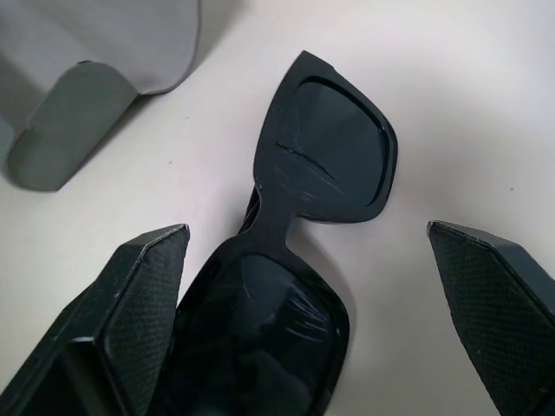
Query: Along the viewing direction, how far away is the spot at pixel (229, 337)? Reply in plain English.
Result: About 92mm.
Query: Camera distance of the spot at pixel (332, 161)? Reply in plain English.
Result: About 117mm from the camera.
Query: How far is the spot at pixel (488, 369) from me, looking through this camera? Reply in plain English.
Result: 72mm.
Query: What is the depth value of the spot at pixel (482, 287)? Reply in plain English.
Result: The spot at pixel (482, 287) sits about 74mm away.
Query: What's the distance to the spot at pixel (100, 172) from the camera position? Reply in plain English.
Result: 138mm, roughly.
